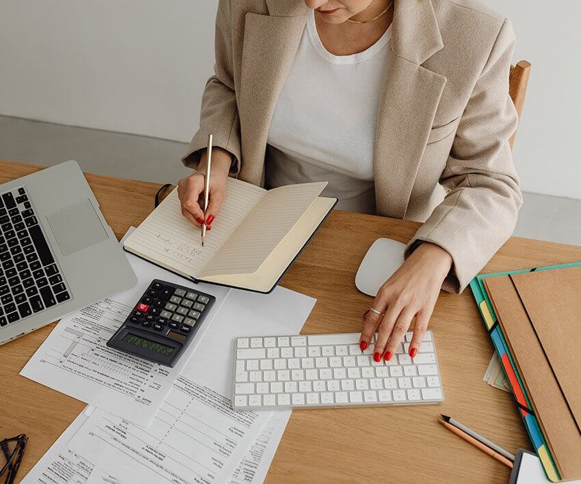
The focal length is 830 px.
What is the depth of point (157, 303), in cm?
114.2
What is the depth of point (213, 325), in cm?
114.1
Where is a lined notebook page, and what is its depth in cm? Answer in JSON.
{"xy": [186, 236], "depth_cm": 122.8}
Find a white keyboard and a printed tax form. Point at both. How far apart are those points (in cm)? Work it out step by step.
White keyboard: pixel (331, 374), depth ~ 107.9 cm
Printed tax form: pixel (104, 364), depth ~ 110.6 cm
Offset in the image plane ~ 30.2 cm
Depth offset = 110.6 - 107.9 = 2.7 cm
Distance = sqrt(offset in the image plane**2 + depth offset**2) = sqrt(30.2**2 + 2.7**2) = 30.3 cm
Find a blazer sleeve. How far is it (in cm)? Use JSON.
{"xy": [478, 173], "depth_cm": 125.0}
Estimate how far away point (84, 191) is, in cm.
132.1
